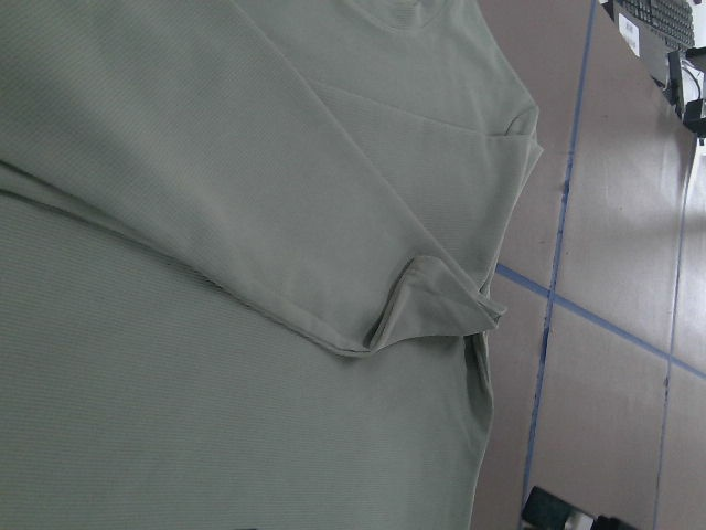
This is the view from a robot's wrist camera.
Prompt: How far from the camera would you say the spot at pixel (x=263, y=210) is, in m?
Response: 0.321 m

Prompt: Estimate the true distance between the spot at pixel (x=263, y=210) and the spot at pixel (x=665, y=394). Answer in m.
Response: 0.783 m

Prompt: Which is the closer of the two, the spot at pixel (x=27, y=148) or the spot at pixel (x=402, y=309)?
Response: the spot at pixel (x=27, y=148)

